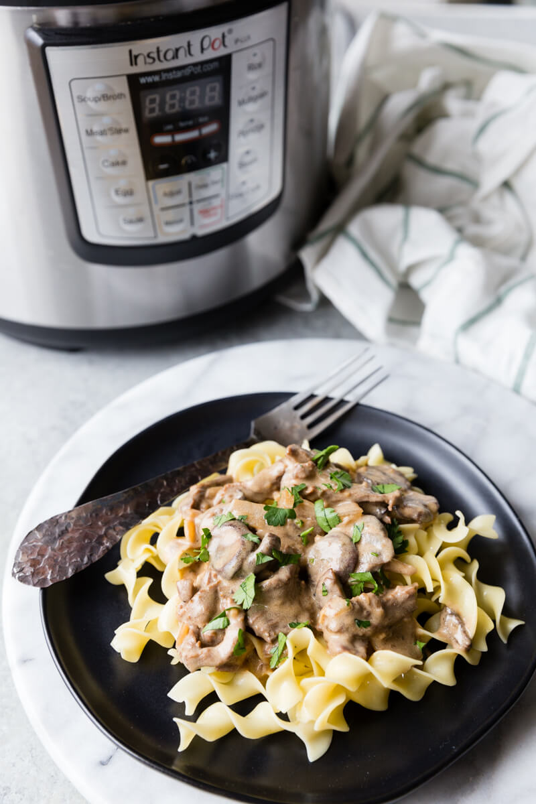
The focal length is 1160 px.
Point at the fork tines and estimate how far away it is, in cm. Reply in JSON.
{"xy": [338, 391], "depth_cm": 56.6}
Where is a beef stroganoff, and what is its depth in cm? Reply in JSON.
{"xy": [305, 592], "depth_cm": 45.7}
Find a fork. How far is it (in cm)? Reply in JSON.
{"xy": [137, 501], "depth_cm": 49.4}
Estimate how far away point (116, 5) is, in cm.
47.7
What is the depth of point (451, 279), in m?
0.601
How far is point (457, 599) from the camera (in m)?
0.457
